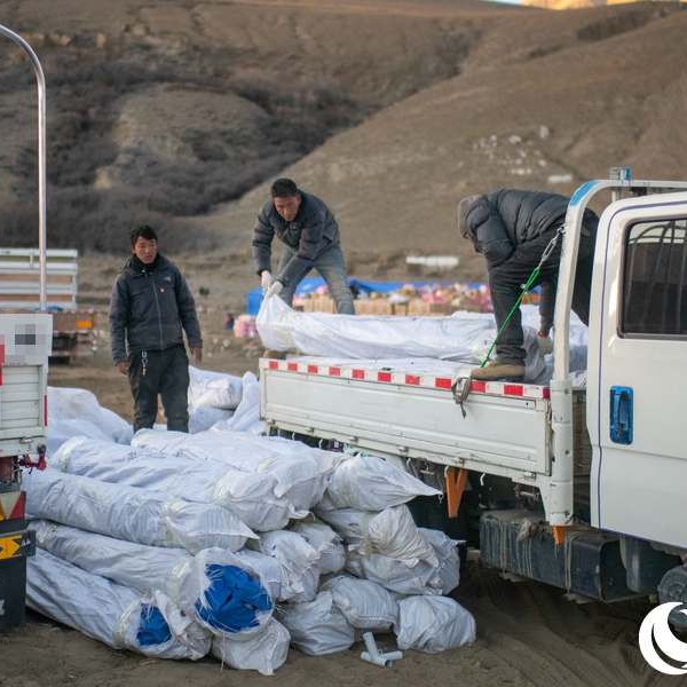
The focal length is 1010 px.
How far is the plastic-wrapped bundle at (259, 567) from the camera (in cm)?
488.3
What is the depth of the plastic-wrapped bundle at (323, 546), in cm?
528.5
